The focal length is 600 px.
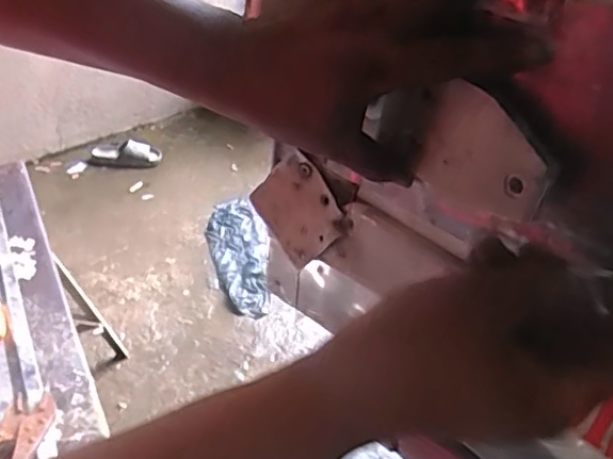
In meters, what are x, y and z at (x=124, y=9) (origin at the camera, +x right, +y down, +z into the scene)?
(-0.106, -0.128, 0.342)

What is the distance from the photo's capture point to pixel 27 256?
1054 mm

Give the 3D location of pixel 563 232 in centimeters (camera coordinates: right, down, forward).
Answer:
(14.9, 0.2, 34.9)

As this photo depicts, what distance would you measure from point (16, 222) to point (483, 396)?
3.542ft

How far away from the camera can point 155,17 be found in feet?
1.135

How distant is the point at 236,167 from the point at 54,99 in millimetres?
666

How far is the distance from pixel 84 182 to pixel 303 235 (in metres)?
1.704

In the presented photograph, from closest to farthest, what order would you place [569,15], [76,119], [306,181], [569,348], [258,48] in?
1. [569,348]
2. [569,15]
3. [258,48]
4. [306,181]
5. [76,119]

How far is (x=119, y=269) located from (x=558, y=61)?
1597mm

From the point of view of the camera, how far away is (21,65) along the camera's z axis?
1892 millimetres

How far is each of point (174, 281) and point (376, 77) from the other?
1.486 meters

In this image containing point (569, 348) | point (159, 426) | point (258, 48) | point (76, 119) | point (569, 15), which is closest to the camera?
point (569, 348)

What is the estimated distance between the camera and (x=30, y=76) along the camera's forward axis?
193.2 centimetres

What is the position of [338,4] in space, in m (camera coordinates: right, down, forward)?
(0.018, -0.130, 0.342)

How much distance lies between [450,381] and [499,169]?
141 mm

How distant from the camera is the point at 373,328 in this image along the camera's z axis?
26.3cm

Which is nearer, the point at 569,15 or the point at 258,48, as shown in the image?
the point at 569,15

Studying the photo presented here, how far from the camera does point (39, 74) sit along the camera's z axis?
1945 millimetres

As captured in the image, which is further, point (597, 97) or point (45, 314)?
point (45, 314)

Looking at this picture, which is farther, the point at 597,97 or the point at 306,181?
the point at 306,181

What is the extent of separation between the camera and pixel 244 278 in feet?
5.730

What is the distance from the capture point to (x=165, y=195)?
2033 mm

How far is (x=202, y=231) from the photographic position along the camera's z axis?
6.283 feet
